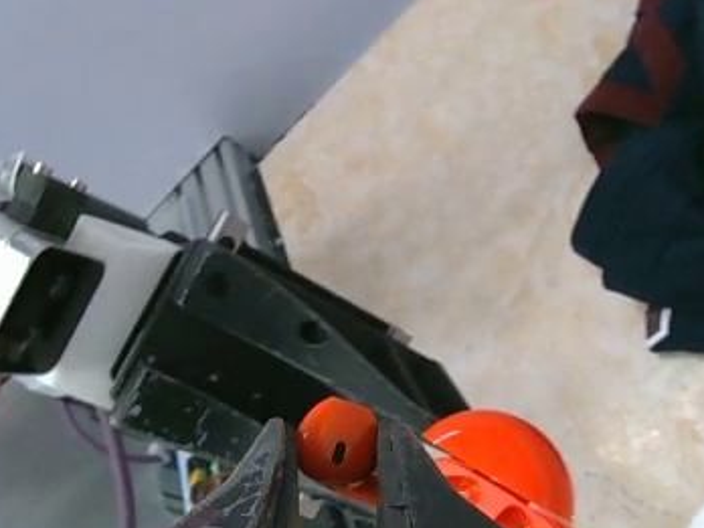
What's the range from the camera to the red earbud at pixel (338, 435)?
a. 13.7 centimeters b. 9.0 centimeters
a
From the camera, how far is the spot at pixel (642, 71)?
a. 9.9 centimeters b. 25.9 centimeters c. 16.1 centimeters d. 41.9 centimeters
d
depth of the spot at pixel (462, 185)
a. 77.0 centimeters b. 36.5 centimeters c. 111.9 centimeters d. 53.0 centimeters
d
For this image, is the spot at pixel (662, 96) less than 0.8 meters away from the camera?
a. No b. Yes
b
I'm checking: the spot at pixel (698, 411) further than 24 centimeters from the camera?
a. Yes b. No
a
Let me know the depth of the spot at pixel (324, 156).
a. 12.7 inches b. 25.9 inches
b
